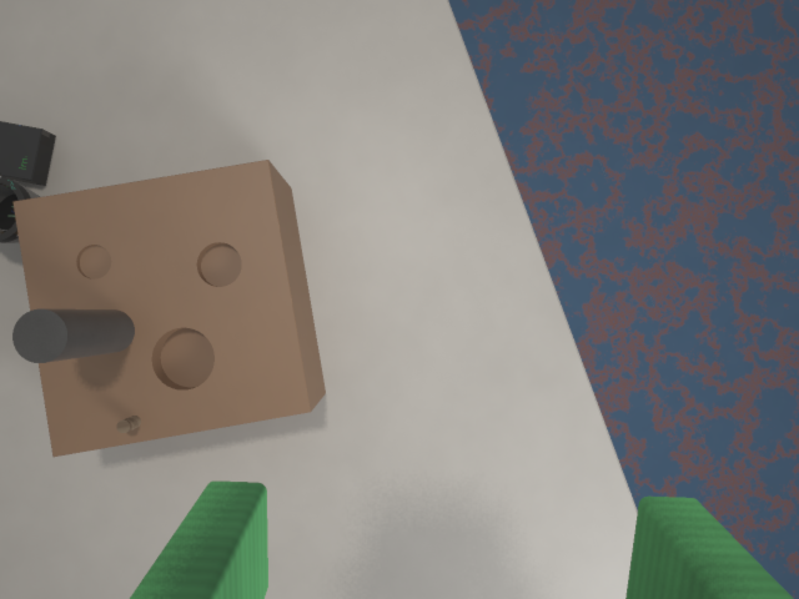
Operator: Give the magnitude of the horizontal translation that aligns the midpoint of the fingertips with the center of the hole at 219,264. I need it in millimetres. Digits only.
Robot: 142
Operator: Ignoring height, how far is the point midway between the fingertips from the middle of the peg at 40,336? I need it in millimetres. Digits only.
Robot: 194
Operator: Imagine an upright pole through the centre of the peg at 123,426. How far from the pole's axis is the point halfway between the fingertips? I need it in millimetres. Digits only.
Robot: 181
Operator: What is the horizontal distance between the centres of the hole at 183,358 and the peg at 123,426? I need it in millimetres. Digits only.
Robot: 51
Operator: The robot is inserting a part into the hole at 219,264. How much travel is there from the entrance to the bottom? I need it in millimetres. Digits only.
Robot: 8
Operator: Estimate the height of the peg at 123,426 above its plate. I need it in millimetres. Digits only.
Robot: 15
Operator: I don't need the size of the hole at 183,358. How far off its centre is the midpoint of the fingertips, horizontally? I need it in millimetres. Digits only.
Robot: 147
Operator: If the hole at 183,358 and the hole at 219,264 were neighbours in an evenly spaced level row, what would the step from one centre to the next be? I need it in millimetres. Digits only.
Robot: 66
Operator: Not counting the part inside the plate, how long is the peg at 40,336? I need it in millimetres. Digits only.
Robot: 70
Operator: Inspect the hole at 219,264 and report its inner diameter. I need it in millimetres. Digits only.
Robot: 30
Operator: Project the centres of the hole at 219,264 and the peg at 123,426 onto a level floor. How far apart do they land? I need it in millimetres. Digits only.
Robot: 116
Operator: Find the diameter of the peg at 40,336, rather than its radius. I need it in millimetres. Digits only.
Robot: 28
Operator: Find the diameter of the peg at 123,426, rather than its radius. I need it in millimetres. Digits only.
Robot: 8
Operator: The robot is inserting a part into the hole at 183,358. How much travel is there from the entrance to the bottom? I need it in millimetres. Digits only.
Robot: 13
